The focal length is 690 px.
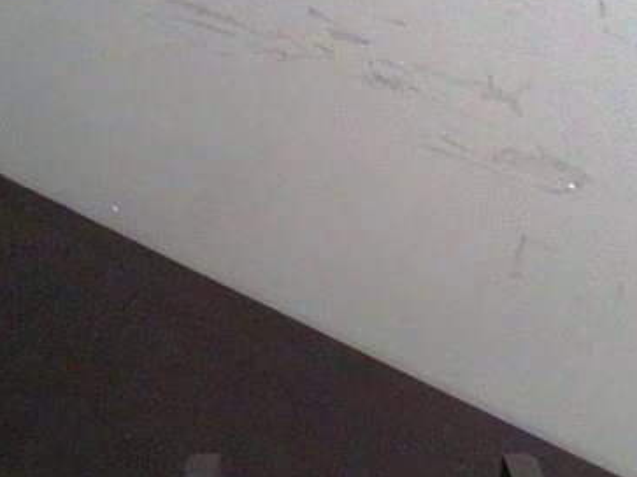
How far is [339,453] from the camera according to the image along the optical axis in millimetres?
355

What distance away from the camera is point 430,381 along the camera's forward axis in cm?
45.2

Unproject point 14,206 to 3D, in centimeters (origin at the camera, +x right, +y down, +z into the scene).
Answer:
(-19.7, -2.1, 45.2)

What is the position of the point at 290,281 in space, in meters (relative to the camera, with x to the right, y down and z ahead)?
(-0.018, 0.029, 0.459)

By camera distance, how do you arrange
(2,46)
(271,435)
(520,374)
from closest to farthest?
1. (271,435)
2. (520,374)
3. (2,46)

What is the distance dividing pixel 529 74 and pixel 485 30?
0.033m

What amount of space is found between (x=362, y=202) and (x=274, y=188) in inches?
2.25

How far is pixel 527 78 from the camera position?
37.3 cm

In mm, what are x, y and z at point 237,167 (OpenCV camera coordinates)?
(-51, -45, 443)

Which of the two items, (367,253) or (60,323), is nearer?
(60,323)

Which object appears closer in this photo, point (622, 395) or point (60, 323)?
point (60, 323)

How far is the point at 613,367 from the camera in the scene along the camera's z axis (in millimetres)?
412

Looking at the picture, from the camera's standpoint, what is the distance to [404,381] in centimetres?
42.9

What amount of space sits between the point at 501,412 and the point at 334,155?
19.9 cm

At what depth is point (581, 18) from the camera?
1.167 feet

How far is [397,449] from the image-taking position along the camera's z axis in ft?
1.221

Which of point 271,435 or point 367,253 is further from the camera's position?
point 367,253

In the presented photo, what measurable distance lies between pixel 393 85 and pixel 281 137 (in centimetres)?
7.7

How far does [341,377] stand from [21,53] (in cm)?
29.9

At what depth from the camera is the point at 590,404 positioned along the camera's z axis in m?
0.425

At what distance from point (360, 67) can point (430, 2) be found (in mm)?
52

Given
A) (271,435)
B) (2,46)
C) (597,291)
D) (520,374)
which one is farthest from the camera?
(2,46)

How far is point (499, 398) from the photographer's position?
44.2 cm
